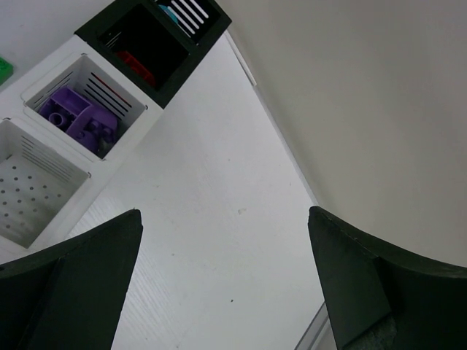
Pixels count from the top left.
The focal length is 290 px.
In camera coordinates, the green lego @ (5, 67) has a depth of thirteen inches.
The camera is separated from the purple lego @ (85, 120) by twelve inches.
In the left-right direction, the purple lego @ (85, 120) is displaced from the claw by six inches left.
